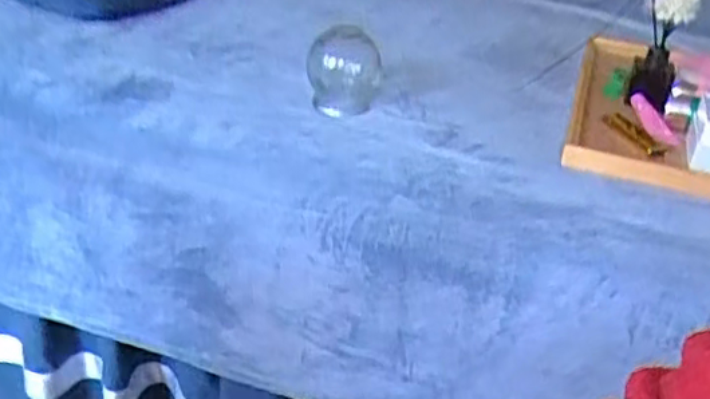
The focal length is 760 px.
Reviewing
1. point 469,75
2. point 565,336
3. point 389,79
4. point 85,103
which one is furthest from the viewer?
point 469,75

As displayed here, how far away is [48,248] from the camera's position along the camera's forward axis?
2.499 ft

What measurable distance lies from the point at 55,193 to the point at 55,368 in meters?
0.239

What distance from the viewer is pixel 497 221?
2.009 feet

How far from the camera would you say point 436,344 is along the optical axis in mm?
653

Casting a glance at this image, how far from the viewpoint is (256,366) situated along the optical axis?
72.2cm

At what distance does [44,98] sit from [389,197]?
332 mm

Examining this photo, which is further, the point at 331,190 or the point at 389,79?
the point at 389,79

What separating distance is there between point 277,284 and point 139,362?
0.267 metres

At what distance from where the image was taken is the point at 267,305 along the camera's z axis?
68.3 cm

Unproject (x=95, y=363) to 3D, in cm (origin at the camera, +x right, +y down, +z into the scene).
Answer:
(-29.9, 18.9, 88.0)

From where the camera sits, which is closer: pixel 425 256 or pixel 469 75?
pixel 425 256

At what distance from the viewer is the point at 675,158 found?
73.2 cm

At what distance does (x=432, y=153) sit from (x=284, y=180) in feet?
0.445

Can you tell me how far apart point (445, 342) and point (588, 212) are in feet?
0.530

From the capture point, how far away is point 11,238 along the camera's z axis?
2.544 ft

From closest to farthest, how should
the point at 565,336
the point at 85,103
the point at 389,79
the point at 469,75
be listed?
the point at 565,336 → the point at 85,103 → the point at 389,79 → the point at 469,75

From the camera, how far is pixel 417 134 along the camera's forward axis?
0.706 m

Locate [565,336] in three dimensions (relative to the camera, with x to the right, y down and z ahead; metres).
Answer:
(0.167, 0.108, 0.602)

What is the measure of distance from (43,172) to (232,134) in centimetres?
19.0

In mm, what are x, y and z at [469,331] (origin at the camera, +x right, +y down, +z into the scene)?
(96, 110, 636)

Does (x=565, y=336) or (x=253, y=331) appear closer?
(x=565, y=336)

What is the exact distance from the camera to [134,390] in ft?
2.857
